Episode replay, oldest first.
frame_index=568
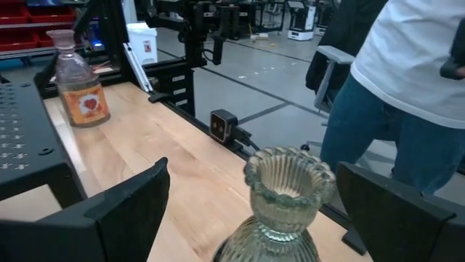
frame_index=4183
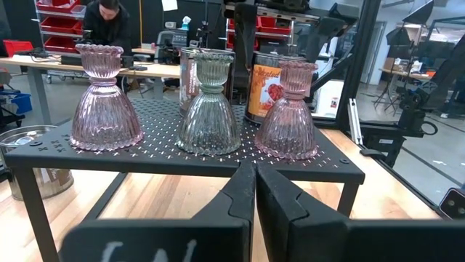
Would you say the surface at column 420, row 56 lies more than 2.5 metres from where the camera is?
yes
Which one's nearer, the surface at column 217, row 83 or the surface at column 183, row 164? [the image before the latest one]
the surface at column 183, row 164
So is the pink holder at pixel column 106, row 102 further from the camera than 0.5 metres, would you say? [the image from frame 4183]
no
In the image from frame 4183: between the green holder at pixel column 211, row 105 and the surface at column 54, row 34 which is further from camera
the surface at column 54, row 34
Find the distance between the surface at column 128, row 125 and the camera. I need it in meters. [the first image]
0.47 metres
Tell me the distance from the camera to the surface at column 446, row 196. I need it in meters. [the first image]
1.42 metres
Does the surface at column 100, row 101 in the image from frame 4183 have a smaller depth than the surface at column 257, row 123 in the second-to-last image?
yes
